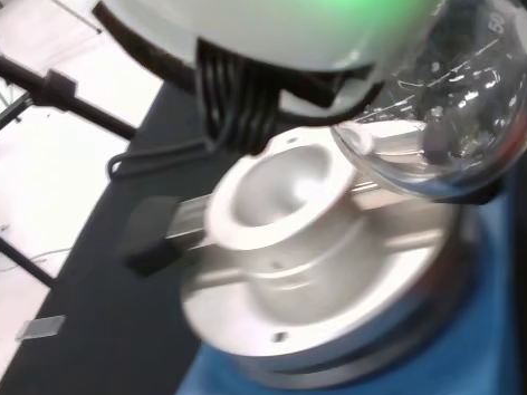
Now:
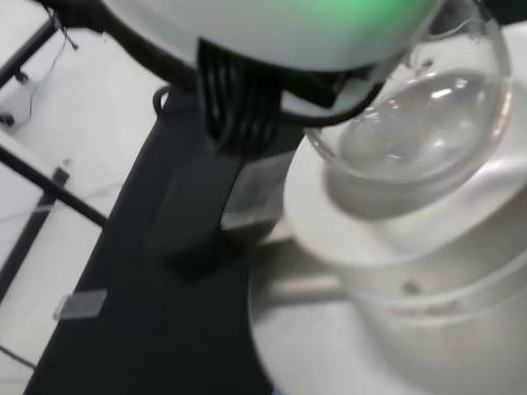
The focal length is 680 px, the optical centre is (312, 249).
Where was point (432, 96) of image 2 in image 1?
[293, 160]
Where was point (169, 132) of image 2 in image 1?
[120, 190]
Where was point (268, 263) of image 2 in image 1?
[195, 264]
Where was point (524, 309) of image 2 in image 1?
[338, 277]
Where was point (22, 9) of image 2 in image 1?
out of view
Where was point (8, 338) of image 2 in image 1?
out of view
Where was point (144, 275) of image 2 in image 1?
[97, 301]
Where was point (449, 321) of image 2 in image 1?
[299, 286]
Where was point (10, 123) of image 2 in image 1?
out of view
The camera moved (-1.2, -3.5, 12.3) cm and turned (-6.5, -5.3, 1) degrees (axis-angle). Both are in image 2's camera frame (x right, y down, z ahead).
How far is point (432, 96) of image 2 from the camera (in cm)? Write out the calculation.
Match in image 1: (293, 160)
Lens distortion: small
Without the rotation = (293, 160) rotated by (6.5, 5.3, -1) degrees = (354, 80)
Parallax in x = 354 - 432 = -78 px
Pixels from centre = 354 - 312 = 42 px
Depth = (focal length * move right - pixels from centre * move ahead) / parallax = (680 * (-1.2) - 42 * 12.3) / (-78) = (-816 - 516.6) / (-78) = -1332.6 / (-78) = 17.1 cm
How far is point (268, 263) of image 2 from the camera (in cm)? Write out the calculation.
Match in image 1: (195, 264)
Lens distortion: small
Without the rotation = (195, 264) rotated by (6.5, 5.3, -1) degrees = (258, 188)
Parallax in y = 188 - 263 = -75 px
Pixels from centre = 188 - 249 = -61 px
Depth = (focal length * move down - pixels from centre * move ahead) / parallax = (680 * (-3.5) - (-61) * 12.3) / (-75) = (-2380 - (-750.3)) / (-75) = -1629.7 / (-75) = 21.7 cm
